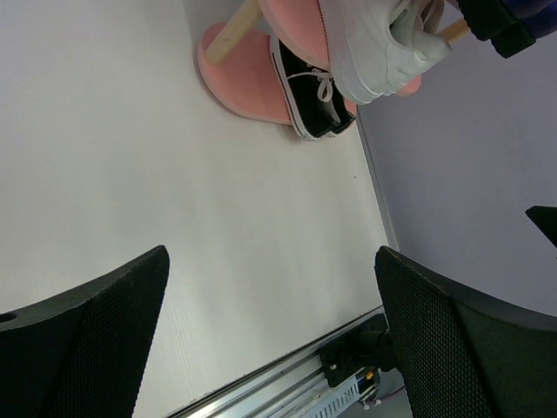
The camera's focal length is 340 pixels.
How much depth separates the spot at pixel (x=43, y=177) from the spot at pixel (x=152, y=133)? About 9.8cm.
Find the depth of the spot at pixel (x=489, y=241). About 75.2cm.
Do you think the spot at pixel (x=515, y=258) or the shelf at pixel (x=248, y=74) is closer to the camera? The shelf at pixel (x=248, y=74).
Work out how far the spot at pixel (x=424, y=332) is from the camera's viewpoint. About 10.0cm.
